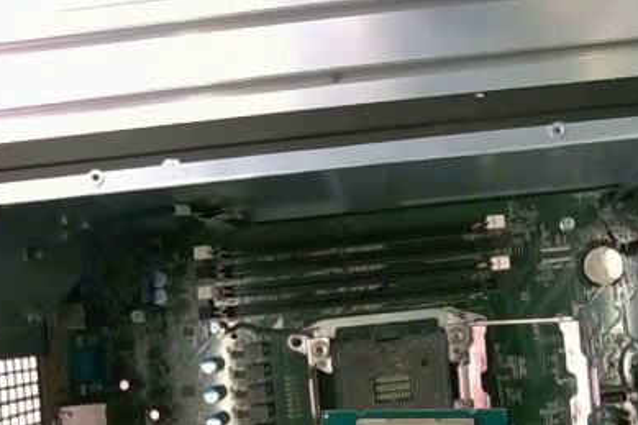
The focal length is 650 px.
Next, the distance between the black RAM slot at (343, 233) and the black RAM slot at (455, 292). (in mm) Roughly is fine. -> 65 millimeters
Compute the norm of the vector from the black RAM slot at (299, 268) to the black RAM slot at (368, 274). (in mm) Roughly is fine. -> 36 millimeters
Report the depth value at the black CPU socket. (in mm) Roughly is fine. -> 331 millimeters
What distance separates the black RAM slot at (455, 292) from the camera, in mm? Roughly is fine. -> 335 millimeters
